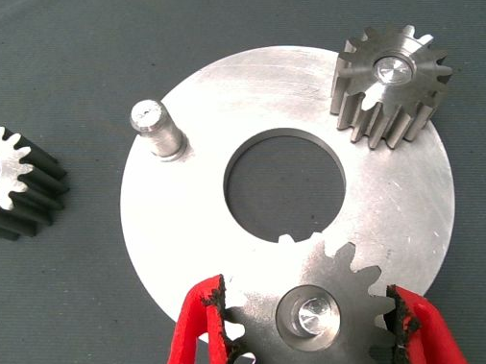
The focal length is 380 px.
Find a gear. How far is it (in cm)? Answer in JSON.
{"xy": [390, 78], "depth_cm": 13.3}
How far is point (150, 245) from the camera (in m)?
0.147
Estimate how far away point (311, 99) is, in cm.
16.1
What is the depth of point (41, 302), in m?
0.148
